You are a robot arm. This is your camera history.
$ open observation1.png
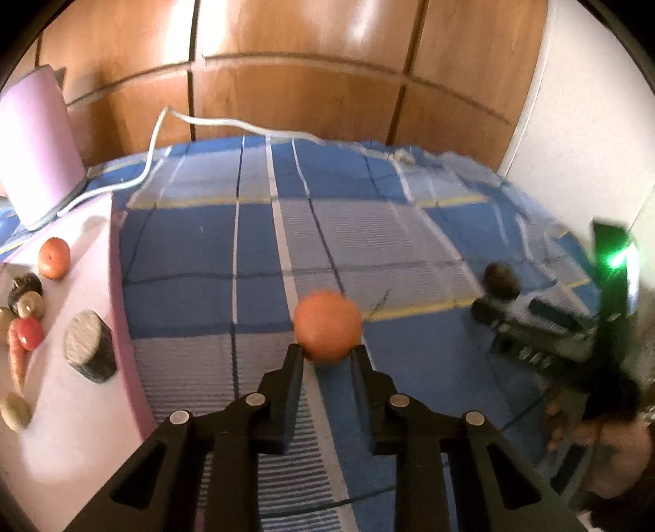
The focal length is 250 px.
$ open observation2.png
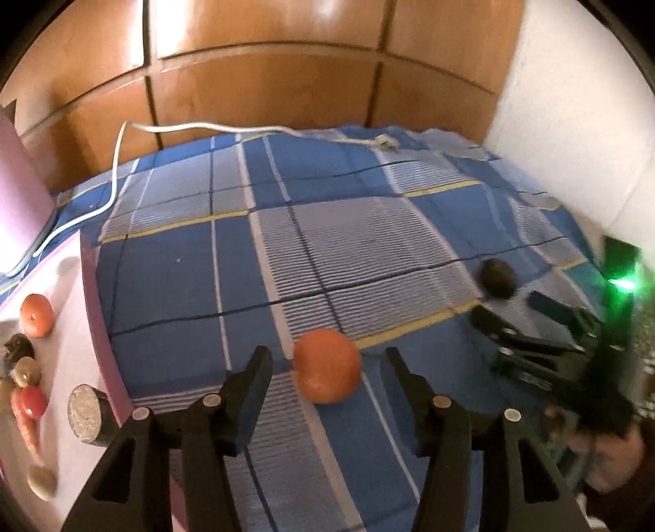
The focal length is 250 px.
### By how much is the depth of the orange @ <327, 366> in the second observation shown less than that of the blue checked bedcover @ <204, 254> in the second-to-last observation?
6.7 cm

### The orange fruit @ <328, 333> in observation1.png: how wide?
~3.5 cm

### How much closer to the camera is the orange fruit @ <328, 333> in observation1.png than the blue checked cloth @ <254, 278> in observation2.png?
6.5 cm

